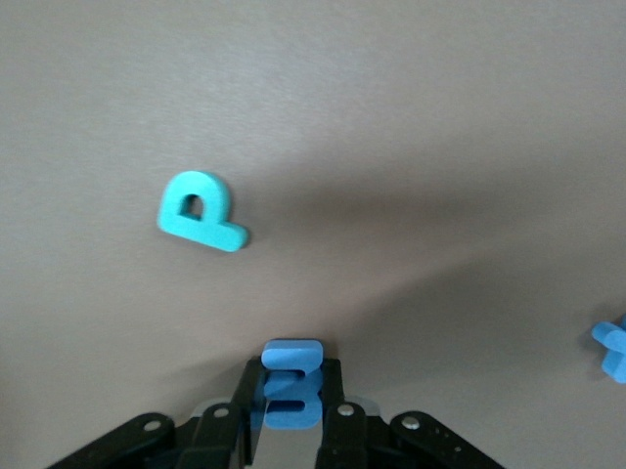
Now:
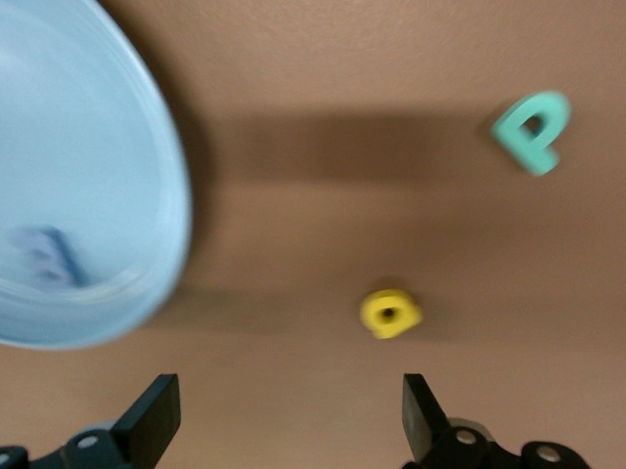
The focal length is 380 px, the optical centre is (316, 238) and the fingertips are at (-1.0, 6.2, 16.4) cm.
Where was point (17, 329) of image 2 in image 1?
out of view
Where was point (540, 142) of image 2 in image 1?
[211, 219]
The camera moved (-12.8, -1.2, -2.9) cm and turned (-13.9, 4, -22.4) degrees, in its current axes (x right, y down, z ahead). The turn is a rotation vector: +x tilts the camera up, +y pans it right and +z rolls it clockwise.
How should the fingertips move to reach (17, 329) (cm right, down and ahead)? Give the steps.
Match in image 1: out of view, so can't triangulate
Depth by eye ≈ 20.7 cm
Right of the camera ≈ -16.5 cm
Down from the camera ≈ 5.0 cm
From the fingertips = (right, down, depth) - fingertips = (-16.5, 5.0, 20.7) - (-1.0, 6.2, 16.4) = (-15.5, -1.2, 4.3) cm
If I closed now, would that point be between the fingertips? no
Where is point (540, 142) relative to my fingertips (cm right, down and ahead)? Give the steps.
Match in image 1: (211, 219)
Lens distortion: small
Corrected for the turn = (211, 219) rotated by (13.9, -4, 22.4) degrees = (211, 76)
Shift in x = 211 - 540 = -329 px
Pixels from centre = 211 - 316 = -105 px
Depth = (focal length × move right - pixels from centre × move ahead) / shift = (380 × (-12.8) - (-105) × (-2.9)) / (-329) = (-4864 - 304.5) / (-329) = -5168.5 / (-329) = 15.7 cm
Right of the camera = (x - centre x) × depth / focal length = (540 - 316) × 15.7 / 380 = 9.3 cm
Down from the camera = (y - centre y) × depth / focal length = (142 - 238) × 15.7 / 380 = -4.0 cm
From the fingertips = (right, down, depth) - fingertips = (9.3, -4.0, 15.7) - (-1.0, 6.2, 16.4) = (10.3, -10.2, -0.7) cm
If I closed now, would that point be between the fingertips? no
